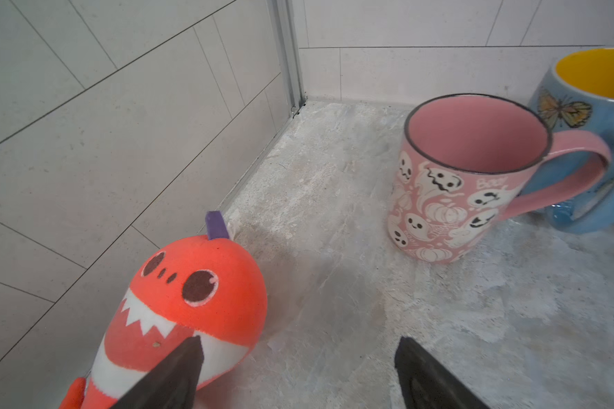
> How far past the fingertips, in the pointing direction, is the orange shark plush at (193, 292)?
Roughly 2.2 inches.
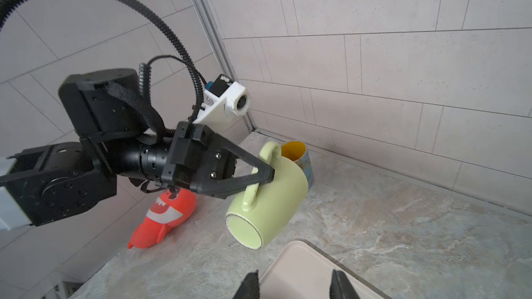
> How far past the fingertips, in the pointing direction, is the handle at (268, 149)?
Roughly 7.2 inches.
